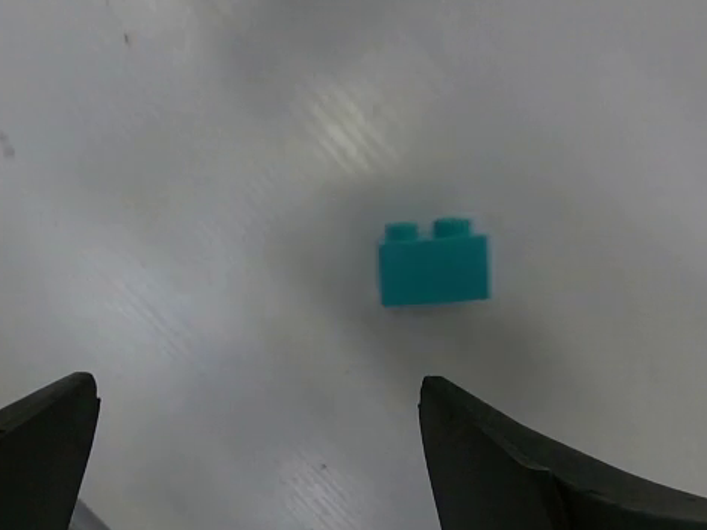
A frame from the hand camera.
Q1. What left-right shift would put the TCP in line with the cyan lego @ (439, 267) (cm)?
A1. right by 5.2 centimetres

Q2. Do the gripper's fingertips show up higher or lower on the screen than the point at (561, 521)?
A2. higher

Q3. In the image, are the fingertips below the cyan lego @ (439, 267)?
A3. yes

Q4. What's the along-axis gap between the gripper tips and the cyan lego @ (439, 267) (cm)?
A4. 3.8 centimetres

